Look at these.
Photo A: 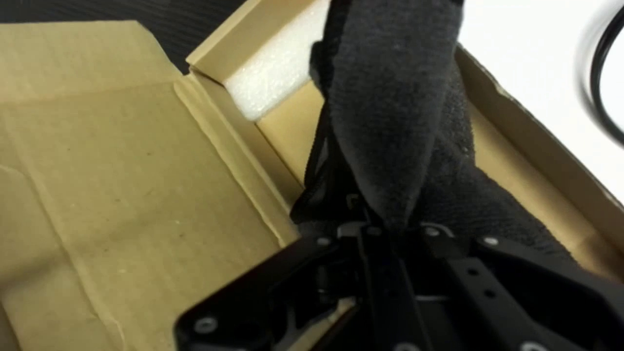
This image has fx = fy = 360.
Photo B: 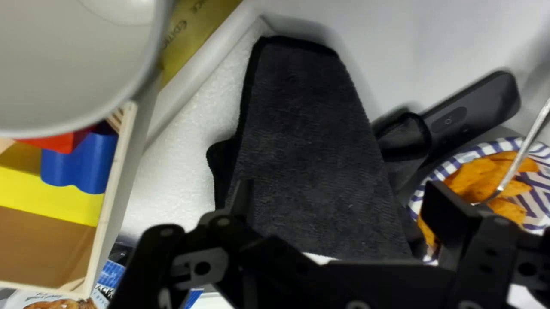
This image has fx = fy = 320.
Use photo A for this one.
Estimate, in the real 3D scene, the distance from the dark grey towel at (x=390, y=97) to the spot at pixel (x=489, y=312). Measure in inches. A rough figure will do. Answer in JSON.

{"result_in": 4}

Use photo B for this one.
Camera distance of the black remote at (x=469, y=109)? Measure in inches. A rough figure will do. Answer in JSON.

{"result_in": 10}

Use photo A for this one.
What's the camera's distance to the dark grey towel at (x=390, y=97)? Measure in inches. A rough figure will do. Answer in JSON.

{"result_in": 6}

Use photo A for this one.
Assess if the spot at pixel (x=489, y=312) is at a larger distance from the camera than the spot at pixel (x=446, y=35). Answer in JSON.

{"result": false}

